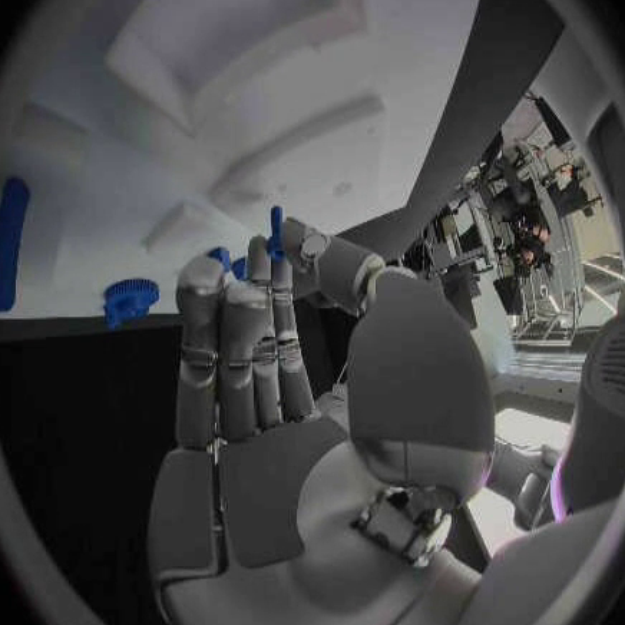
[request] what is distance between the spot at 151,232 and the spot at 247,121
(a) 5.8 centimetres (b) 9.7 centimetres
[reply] b
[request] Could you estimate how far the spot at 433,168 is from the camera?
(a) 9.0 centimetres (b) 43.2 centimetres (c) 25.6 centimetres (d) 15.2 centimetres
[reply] d
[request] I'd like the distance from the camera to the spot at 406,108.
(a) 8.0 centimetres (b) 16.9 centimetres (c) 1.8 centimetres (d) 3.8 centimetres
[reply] a
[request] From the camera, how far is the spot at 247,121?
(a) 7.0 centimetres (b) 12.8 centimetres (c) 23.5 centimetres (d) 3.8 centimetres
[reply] a
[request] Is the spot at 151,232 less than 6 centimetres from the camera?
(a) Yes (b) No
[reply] b
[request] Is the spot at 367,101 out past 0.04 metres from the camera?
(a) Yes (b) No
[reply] a
